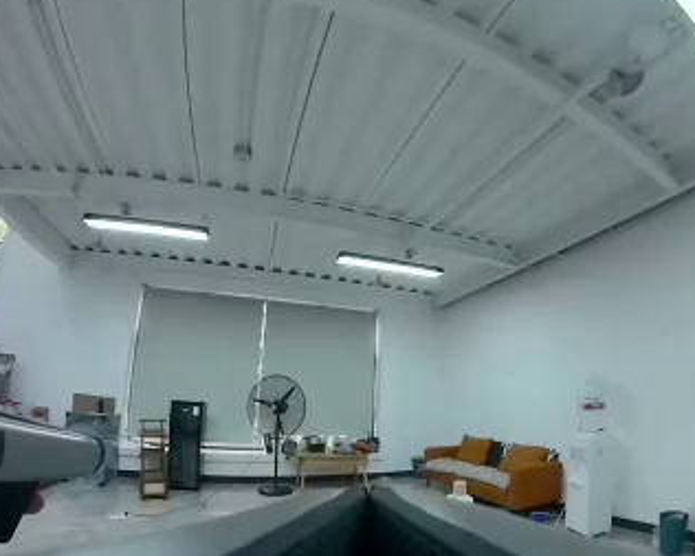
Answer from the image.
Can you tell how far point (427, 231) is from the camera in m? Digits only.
3.2
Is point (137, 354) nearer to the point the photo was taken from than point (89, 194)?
No
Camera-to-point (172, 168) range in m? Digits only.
2.5
